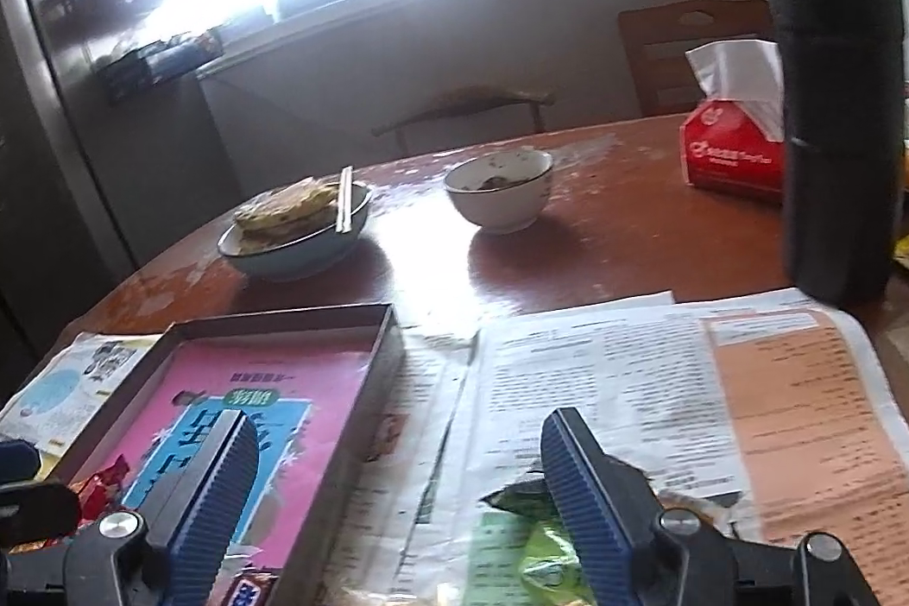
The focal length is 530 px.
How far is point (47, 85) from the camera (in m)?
0.844
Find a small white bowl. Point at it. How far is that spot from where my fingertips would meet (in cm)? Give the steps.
Where the fingertips would meet: at (408, 425), depth: about 12.9 cm
Small white bowl: at (512, 207), depth: about 49.5 cm
Ahead = object depth - fingertip depth = 49.5 - 12.9 = 36.6 cm
Right of the fingertips: about 10.2 cm
Down from the fingertips: about -10.5 cm
Straight-line distance = sqrt(ahead^2 + right^2 + down^2) = sqrt(36.6^2 + 10.2^2 + (-10.5)^2) = 39.4 cm
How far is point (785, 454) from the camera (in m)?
0.217
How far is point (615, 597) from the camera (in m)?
0.069
